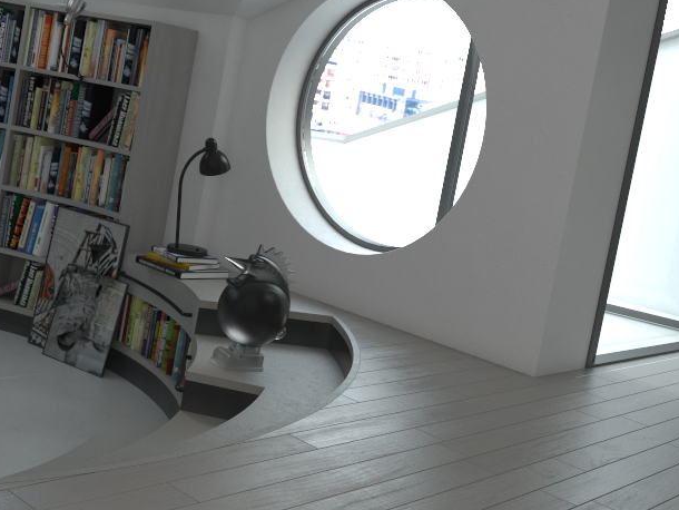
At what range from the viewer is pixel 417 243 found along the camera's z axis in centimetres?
501

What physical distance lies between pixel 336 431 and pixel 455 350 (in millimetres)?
1654

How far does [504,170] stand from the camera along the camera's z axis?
15.4ft

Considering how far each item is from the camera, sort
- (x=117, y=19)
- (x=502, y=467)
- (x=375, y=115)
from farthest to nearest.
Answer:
(x=375, y=115)
(x=117, y=19)
(x=502, y=467)

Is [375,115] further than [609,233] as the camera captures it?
Yes

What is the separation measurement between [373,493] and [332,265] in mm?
2610

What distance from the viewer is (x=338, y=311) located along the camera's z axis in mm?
5250

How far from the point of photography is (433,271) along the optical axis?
4.95 meters

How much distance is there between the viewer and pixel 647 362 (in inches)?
214

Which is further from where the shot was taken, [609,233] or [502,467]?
[609,233]

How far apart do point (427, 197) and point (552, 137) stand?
20.6m

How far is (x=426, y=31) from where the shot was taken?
115ft

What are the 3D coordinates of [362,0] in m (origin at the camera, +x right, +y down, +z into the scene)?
(0.13, -1.45, 5.53)

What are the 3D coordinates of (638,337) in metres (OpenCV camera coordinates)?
(1.83, 0.50, 6.15)

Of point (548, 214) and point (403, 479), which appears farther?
point (548, 214)

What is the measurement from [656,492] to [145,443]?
1.85 m

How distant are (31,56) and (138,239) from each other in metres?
1.35

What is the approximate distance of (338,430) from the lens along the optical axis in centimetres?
332

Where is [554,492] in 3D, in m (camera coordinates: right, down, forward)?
(0.66, 0.73, 3.13)

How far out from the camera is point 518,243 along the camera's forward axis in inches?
183

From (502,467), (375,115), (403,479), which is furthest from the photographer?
(375,115)

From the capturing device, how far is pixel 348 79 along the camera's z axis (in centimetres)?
3525

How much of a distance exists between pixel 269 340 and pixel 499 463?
143 centimetres
